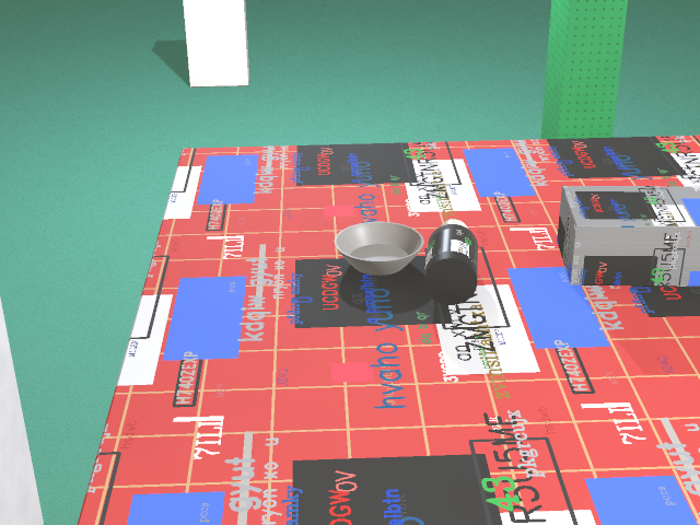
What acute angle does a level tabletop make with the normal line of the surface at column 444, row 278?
~0°
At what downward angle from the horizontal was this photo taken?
~28°
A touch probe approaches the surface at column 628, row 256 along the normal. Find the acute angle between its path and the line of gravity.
~90°
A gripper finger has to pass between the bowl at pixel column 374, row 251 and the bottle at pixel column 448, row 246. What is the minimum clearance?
~5mm
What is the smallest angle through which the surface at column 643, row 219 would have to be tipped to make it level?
~0°
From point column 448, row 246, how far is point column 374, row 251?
~113mm
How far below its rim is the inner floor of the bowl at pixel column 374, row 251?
~19mm
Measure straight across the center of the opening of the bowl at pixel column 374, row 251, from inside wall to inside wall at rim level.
~87mm
